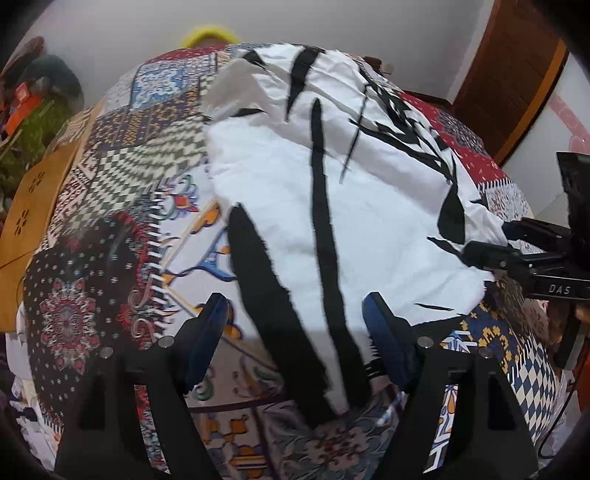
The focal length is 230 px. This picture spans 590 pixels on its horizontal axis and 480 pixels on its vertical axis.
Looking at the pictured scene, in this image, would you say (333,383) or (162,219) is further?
(162,219)

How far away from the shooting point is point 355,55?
53.9 cm

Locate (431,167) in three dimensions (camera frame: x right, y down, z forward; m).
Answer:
(0.111, -0.058, 0.155)

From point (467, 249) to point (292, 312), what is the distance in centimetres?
14.0

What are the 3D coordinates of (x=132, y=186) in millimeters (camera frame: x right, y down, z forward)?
(-221, -71, 244)

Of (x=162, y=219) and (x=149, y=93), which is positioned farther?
(x=149, y=93)

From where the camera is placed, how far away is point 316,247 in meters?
0.131

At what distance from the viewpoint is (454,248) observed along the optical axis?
14.6 centimetres

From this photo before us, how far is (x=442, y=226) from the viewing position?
15.3 centimetres

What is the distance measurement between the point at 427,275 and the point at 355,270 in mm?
51

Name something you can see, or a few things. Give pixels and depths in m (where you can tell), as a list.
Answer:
- wooden door (516, 74)
- patchwork bedspread (110, 258): 0.166 m
- wooden board (33, 206)

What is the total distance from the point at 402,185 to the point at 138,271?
0.229m

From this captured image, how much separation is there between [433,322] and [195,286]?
0.155m

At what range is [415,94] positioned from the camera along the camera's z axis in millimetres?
1549

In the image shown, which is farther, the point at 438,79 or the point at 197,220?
the point at 438,79

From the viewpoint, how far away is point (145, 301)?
147 millimetres

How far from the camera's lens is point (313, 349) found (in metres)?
0.104

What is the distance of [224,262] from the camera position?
151 mm
